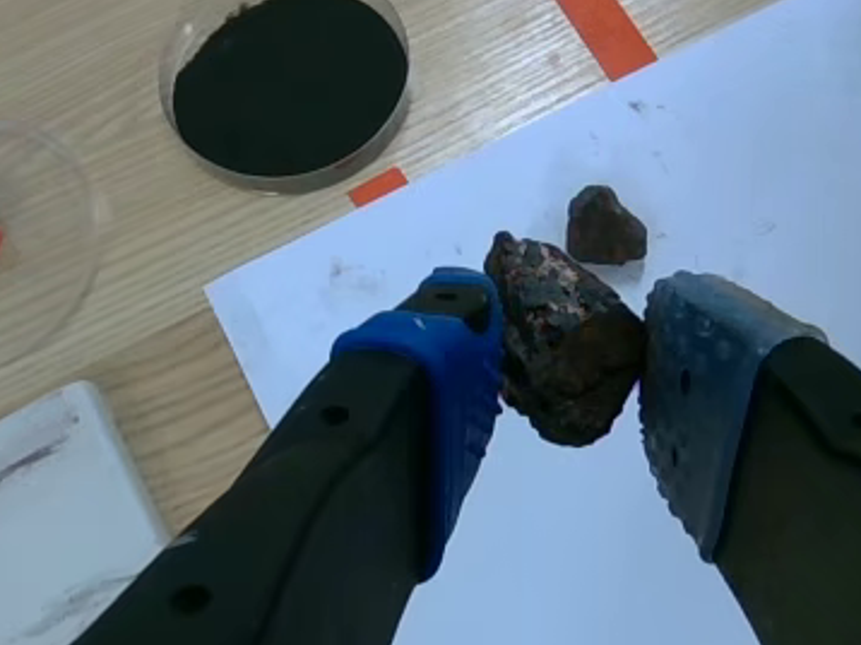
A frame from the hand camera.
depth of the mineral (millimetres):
132
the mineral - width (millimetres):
20
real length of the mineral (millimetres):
28
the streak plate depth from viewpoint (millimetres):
272
